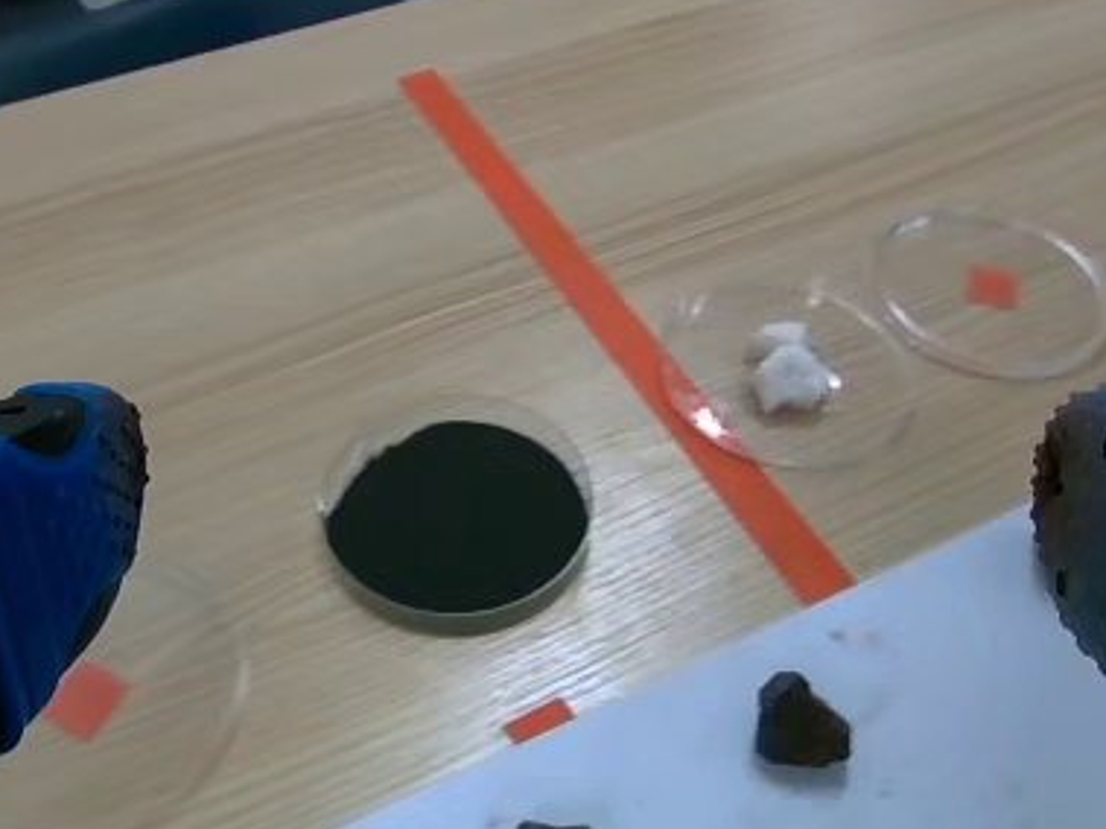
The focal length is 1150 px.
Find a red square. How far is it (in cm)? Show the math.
Pixel: (86, 702)
Endpoints: (68, 730), (104, 670)
Span in pixels = √((104 - 68)² + (730 - 670)²) = 70 px
Real span ≈ 1.9 cm
Depth = focal length × real span / span in pixels = 1150 × 1.9 / 70 = 31.2 cm
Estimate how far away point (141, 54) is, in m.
1.090
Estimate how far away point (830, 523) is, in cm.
37.4
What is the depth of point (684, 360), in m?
0.421
